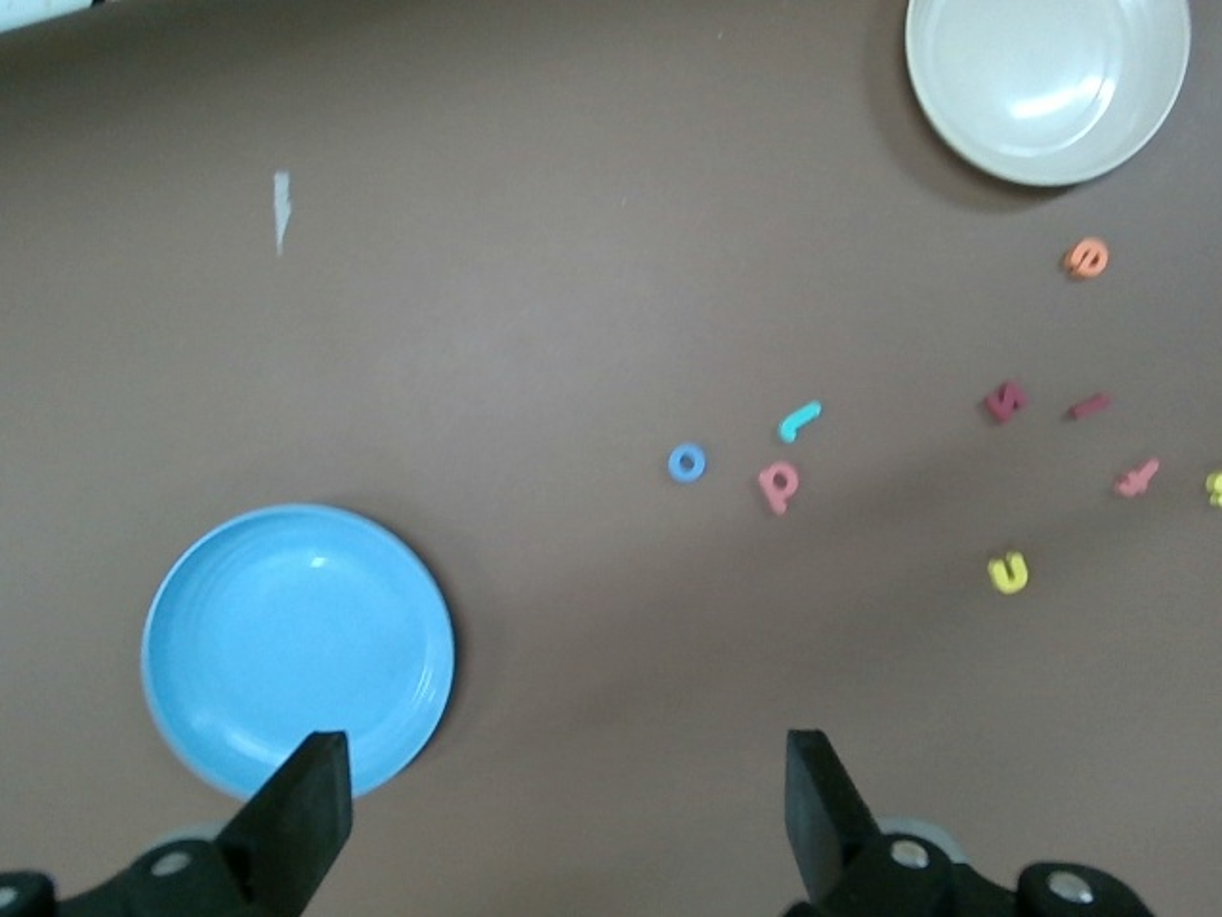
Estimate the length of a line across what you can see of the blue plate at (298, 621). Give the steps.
Actual span ~ 19.7 cm
Edge pixels: (141, 655), (452, 645)
Span in pixels = sqrt((452 - 141)**2 + (655 - 645)**2) = 311 px
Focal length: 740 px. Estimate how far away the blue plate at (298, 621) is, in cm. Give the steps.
Distance from the camera = focal length * actual span / span in pixels = 740 * 19.7 / 311 = 46.9 cm
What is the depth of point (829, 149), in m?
0.51
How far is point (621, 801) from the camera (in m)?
0.52
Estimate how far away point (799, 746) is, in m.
0.14
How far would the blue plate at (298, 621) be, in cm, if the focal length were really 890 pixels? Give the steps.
Distance from the camera = focal length * actual span / span in pixels = 890 * 19.7 / 311 = 56.4 cm
